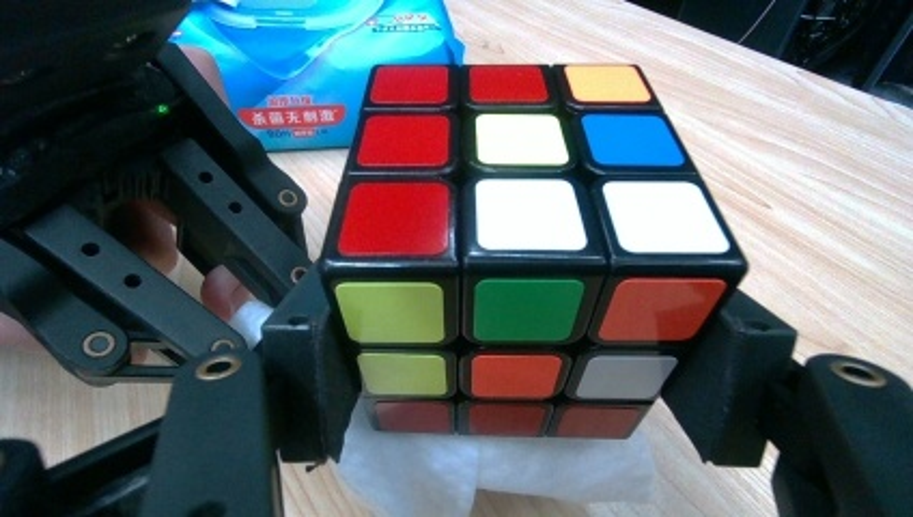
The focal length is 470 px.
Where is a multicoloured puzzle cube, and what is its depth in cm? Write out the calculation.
Pixel: (535, 266)
Endpoints: (324, 252), (739, 252)
Span in pixels = 739 − 324 = 415 px
Actual span ≈ 5.0 cm
Depth = focal length × actual span / span in pixels = 470 × 5.0 / 415 = 5.7 cm
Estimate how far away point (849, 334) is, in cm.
19.9
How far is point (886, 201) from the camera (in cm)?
26.4
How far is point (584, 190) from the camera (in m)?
0.06
